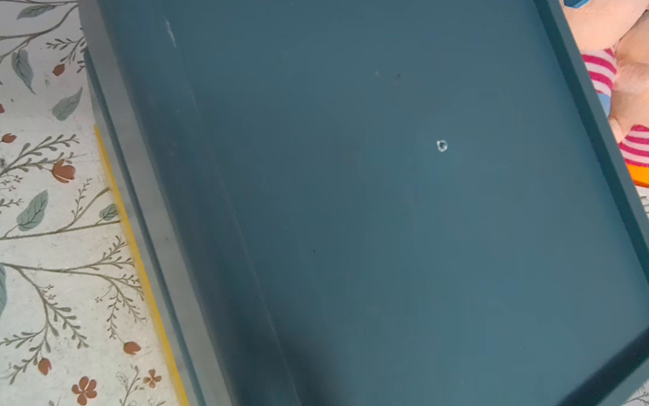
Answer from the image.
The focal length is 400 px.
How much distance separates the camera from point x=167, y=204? It's about 3.7 in away.
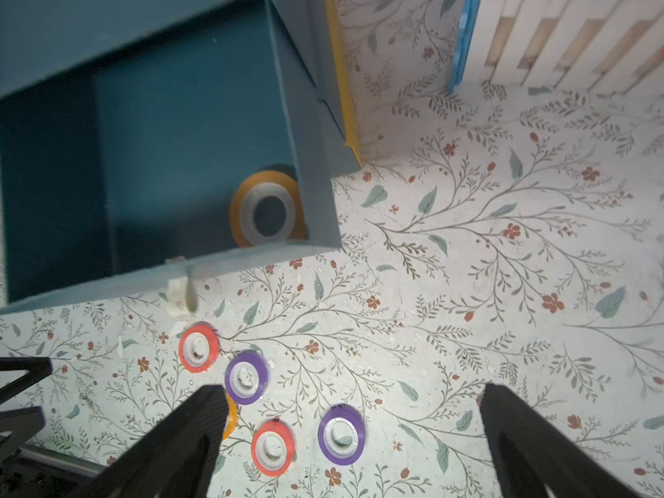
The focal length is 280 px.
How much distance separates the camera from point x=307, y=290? It's about 13.6 in away.
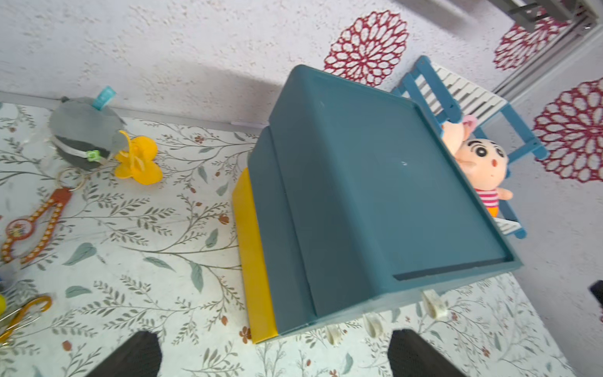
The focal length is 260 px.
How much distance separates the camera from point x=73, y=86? It's about 14.5 in away.
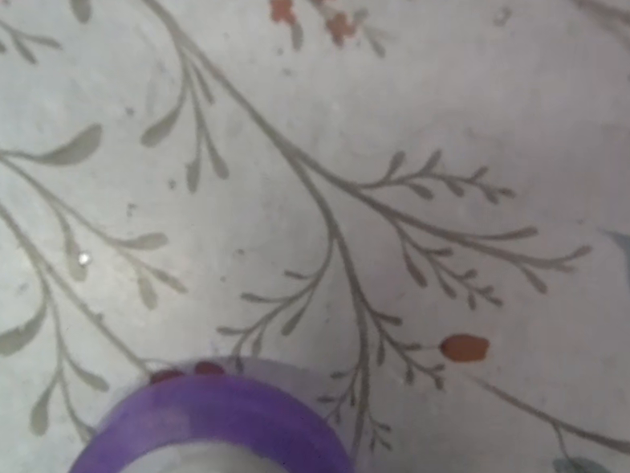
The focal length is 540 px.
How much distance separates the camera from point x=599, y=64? It's about 3.1 in away.
